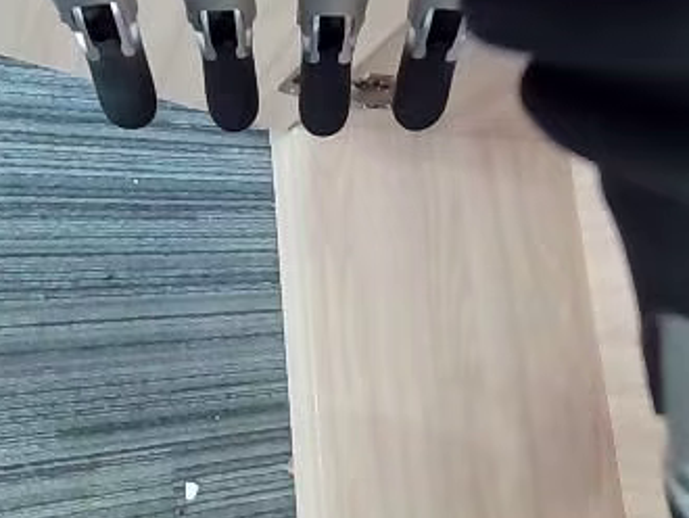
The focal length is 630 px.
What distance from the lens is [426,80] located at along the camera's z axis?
145mm

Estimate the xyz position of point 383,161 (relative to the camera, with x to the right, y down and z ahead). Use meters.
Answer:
(0.040, -0.102, 0.655)

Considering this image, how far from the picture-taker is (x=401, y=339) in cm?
64.1

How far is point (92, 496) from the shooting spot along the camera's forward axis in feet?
1.832

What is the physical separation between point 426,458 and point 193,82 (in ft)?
1.375

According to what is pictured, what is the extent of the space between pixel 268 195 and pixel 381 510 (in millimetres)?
332

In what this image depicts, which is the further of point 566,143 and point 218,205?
point 218,205

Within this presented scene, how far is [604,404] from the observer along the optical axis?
736 millimetres

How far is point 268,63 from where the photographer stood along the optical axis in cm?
50.2

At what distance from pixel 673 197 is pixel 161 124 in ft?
2.094

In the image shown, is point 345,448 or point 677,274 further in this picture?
point 345,448

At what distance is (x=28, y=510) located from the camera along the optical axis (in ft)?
1.751

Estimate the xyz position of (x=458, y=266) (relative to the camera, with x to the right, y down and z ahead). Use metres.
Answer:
(0.119, 0.006, 0.679)

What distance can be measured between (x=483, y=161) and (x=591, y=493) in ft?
1.227

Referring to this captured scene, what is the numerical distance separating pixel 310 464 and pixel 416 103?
51.8 cm

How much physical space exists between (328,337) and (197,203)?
0.628ft

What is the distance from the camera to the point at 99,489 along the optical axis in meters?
0.561

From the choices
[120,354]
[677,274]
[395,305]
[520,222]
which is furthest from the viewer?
[520,222]

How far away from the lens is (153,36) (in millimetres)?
474

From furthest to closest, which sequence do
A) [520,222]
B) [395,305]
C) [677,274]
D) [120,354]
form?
[520,222] → [395,305] → [120,354] → [677,274]

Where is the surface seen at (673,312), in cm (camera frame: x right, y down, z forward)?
(2.7, 0.4, 5.4)

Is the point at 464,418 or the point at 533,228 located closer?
the point at 464,418

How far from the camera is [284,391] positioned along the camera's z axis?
25.73 inches
